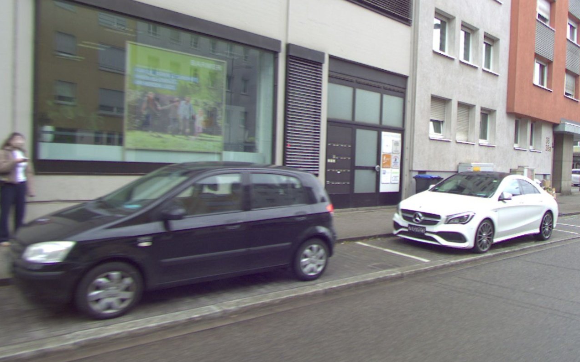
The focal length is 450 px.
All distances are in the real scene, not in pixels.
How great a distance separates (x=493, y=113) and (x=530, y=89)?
2528mm

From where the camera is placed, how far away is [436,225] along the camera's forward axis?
7848mm

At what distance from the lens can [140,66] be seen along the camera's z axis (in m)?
8.81

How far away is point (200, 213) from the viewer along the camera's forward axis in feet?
16.6

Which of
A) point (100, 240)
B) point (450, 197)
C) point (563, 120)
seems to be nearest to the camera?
point (100, 240)

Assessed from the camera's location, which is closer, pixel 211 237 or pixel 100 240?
pixel 100 240

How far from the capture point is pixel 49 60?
43.0ft

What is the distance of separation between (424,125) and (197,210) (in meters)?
10.7

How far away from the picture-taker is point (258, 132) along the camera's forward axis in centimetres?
1101

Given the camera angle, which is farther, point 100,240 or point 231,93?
point 231,93

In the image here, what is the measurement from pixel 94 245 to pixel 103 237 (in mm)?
109

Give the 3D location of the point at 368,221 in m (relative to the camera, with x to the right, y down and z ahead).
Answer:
(1.84, 0.92, 10.47)

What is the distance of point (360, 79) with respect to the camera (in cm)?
1260

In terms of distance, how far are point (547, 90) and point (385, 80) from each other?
431 inches

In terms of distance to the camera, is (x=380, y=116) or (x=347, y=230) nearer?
(x=347, y=230)

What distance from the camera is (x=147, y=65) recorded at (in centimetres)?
886

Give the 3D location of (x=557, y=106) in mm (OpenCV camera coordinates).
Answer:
(12713, -3394, 20476)

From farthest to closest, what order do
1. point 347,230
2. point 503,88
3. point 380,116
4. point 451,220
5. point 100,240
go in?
point 503,88 → point 380,116 → point 347,230 → point 451,220 → point 100,240

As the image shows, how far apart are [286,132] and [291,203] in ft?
17.1

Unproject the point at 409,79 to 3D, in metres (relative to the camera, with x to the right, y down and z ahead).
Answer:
(3.72, -3.07, 13.84)

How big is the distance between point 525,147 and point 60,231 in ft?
63.1

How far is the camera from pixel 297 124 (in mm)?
11460

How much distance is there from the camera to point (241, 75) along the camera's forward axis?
13940 mm
